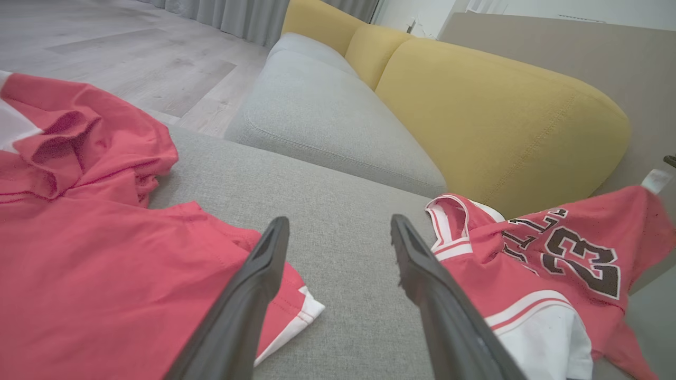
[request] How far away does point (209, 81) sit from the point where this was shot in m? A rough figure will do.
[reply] about 1.5 metres
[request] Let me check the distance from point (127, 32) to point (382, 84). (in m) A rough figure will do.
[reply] about 1.8 metres
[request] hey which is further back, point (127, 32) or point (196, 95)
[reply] point (127, 32)
